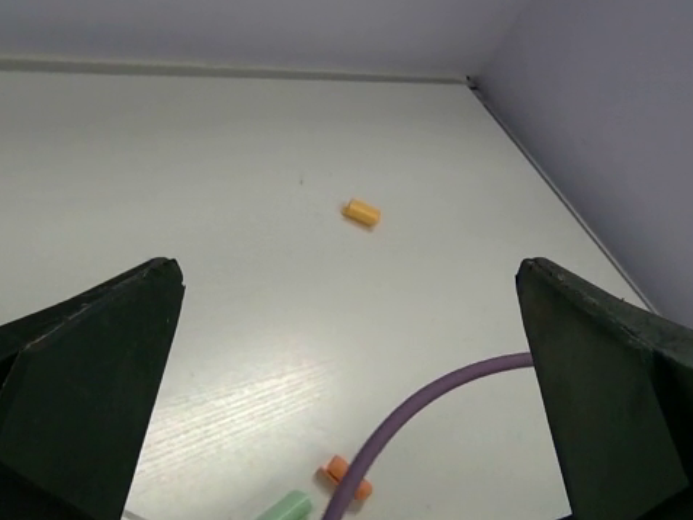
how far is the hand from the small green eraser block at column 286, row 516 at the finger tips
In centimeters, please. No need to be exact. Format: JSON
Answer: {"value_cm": 35}
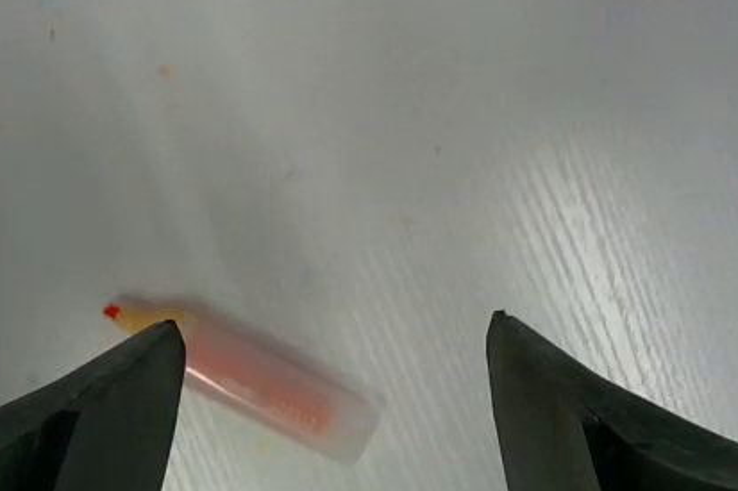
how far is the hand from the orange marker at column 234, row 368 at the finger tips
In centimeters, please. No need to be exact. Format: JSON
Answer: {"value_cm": 12}
